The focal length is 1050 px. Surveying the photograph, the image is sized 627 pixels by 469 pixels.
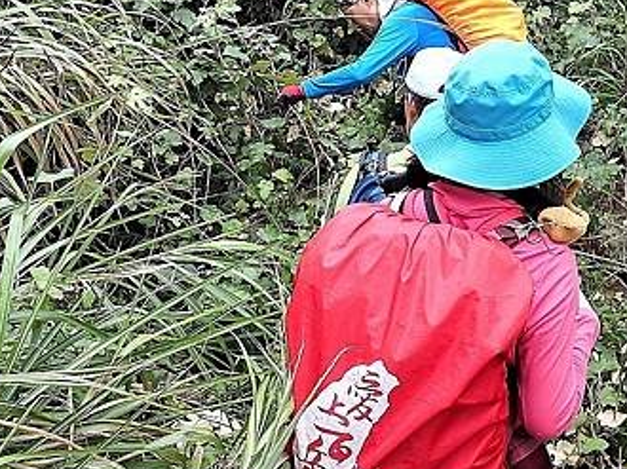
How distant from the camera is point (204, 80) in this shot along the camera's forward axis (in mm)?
3525

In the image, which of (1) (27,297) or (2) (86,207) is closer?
(1) (27,297)

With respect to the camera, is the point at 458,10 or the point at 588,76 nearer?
the point at 458,10

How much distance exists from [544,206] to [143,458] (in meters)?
0.78

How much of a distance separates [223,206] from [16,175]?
0.76 m

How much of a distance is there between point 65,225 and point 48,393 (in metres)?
0.75

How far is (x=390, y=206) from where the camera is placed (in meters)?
1.78

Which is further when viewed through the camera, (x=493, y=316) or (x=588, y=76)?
(x=588, y=76)

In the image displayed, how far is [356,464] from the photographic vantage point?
5.12 ft

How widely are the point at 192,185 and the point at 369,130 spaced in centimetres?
77

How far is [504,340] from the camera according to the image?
147 centimetres

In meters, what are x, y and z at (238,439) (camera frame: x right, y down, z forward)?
(-0.13, 0.35, 1.83)

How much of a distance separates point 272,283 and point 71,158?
2.29ft

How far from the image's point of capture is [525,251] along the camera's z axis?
1641 millimetres

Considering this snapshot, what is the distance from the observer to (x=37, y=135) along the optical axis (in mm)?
2749

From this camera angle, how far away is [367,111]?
385 centimetres

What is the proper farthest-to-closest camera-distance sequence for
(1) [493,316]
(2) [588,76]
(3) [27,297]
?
(2) [588,76], (3) [27,297], (1) [493,316]

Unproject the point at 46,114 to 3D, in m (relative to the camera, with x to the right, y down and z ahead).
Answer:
(-0.69, -0.31, 2.69)

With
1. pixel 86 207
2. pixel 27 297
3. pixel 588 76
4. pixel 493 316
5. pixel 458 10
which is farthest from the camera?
pixel 588 76

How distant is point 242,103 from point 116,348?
185cm

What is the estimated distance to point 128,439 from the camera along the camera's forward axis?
1.69 m

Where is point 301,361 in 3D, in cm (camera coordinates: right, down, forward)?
(-2, 19, 160)

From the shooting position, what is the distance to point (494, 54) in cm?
165
